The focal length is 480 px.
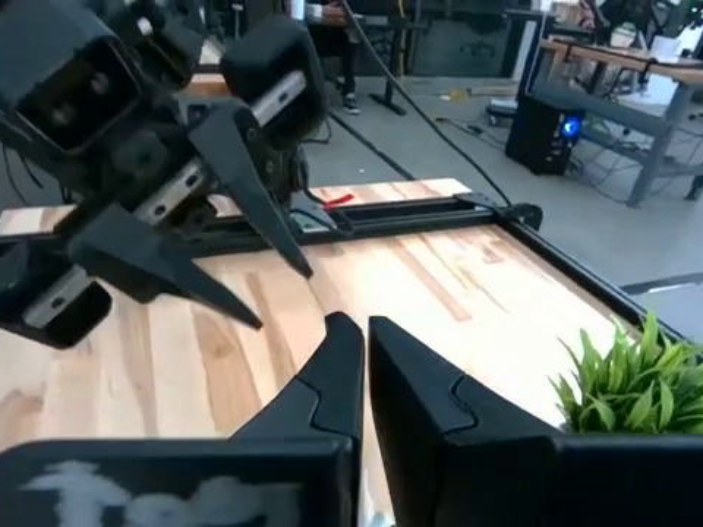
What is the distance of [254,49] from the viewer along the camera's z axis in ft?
0.664

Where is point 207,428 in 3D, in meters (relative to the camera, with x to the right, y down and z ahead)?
(-0.120, 0.137, 0.389)

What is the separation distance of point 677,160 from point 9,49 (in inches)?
163.46

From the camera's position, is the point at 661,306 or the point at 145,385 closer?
the point at 145,385

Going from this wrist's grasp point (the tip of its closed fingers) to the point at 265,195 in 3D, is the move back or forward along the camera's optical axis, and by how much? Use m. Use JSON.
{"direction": "forward", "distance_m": 0.072}

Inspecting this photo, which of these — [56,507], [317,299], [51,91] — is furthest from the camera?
[317,299]

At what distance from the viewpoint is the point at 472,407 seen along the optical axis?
0.066m

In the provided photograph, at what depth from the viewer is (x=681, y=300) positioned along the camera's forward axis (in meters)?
2.300

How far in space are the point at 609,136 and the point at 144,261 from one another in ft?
12.600

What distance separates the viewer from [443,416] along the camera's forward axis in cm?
6.3

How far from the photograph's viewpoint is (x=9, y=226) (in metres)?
0.597

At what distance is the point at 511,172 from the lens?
3.552 m

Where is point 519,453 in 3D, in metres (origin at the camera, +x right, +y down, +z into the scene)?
(0.014, 0.016, 0.041)

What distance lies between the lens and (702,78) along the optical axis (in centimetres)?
288.9

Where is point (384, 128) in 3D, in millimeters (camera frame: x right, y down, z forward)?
(284, -1190, 4201)

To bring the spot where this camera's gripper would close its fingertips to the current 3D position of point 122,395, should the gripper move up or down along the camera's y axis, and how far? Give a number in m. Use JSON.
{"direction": "down", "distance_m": 0.098}

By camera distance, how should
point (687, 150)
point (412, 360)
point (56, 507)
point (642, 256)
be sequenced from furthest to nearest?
point (687, 150)
point (642, 256)
point (412, 360)
point (56, 507)

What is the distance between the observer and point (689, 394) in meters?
0.292

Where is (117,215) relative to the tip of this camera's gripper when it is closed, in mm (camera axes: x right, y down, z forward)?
(-94, -36, 66)

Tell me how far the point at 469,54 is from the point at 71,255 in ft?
18.581

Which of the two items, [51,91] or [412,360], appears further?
[51,91]

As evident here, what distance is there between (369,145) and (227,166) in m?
3.348

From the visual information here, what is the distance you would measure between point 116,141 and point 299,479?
0.618 feet

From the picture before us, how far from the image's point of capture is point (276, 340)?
1.609ft

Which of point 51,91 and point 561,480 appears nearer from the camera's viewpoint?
point 561,480

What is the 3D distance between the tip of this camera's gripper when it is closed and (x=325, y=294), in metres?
0.461

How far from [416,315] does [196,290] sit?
404 mm
